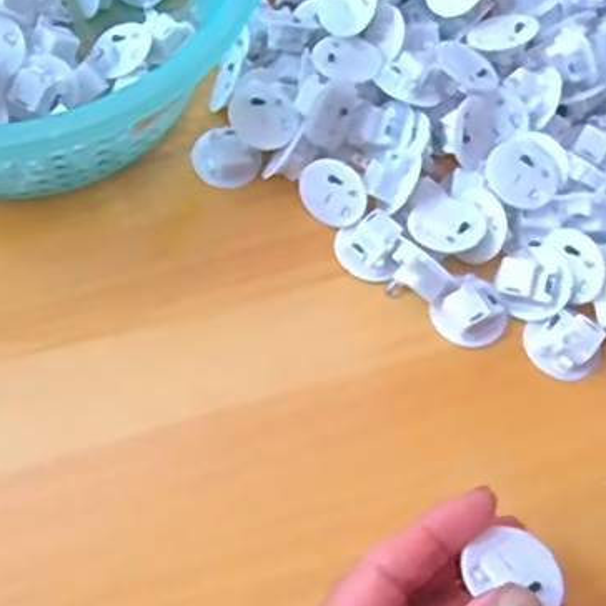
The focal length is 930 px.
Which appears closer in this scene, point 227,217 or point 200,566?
point 200,566

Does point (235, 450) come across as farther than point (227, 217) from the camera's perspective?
No

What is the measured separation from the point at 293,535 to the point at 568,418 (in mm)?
126

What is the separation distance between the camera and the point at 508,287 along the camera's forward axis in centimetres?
41.5

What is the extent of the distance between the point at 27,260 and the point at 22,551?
0.13 m

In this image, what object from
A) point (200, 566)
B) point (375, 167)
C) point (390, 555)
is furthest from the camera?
point (375, 167)

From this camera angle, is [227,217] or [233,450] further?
[227,217]

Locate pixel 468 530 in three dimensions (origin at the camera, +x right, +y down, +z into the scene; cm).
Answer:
(5.5, 7.6, 32.7)

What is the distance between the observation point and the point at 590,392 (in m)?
0.41

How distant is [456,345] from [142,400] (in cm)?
13.8

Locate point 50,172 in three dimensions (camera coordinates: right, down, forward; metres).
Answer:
(-0.110, -0.057, 0.396)

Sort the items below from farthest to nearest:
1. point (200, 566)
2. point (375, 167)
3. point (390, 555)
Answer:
point (375, 167) → point (200, 566) → point (390, 555)

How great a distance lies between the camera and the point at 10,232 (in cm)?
42.3

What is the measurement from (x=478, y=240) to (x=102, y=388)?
17.4 cm

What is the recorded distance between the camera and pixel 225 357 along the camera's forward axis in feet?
1.31

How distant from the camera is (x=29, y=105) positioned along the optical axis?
0.40 metres

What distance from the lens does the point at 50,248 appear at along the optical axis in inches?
16.59

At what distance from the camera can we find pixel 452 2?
45.8 cm

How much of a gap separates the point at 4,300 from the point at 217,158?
0.389ft

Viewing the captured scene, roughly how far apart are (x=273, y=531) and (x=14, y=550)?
0.339 feet

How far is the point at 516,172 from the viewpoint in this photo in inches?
16.92

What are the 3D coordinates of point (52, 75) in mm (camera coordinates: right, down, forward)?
(-113, -103, 407)

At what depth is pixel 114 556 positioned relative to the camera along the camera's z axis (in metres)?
0.37
